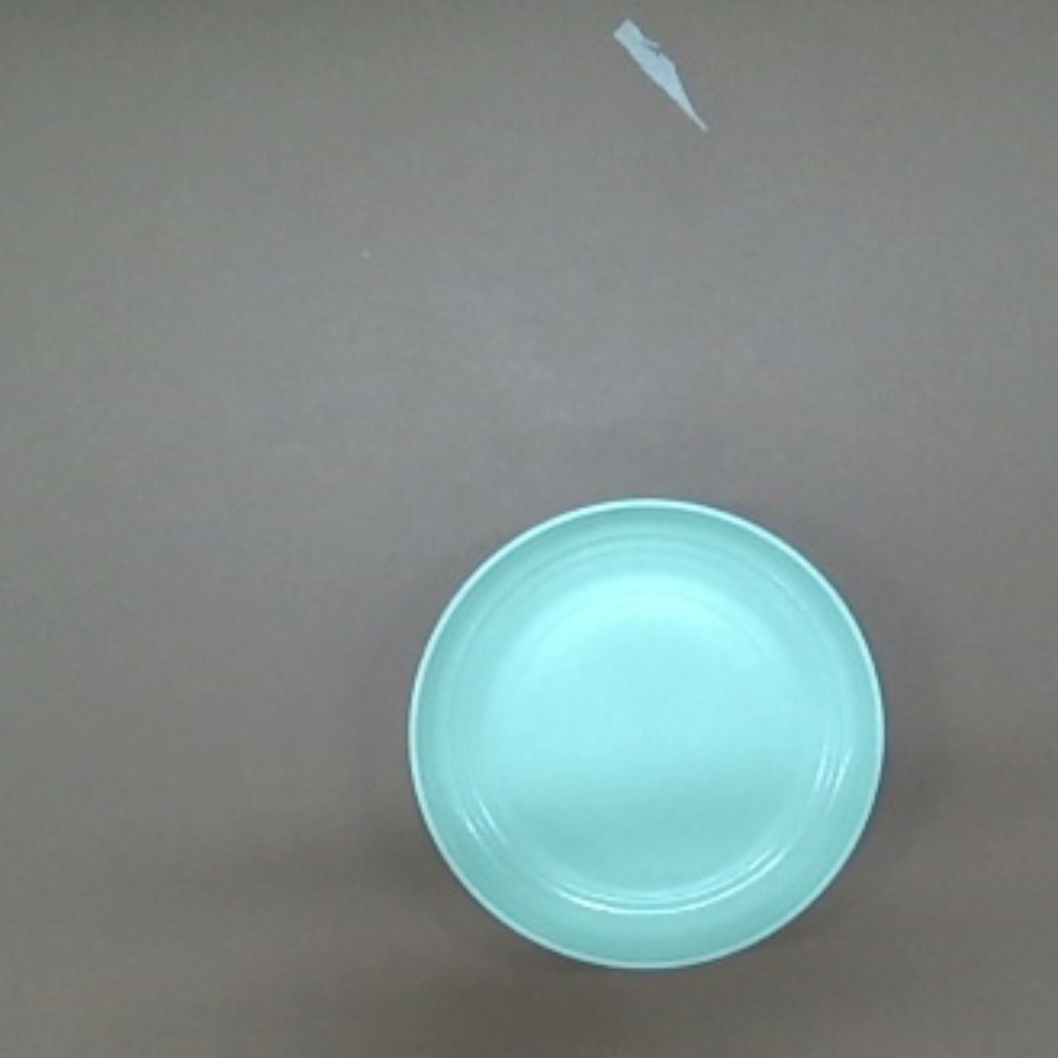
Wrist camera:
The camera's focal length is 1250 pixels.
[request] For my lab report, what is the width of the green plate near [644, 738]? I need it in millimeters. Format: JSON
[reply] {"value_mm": 197}
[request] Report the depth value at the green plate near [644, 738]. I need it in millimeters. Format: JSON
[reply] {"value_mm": 541}
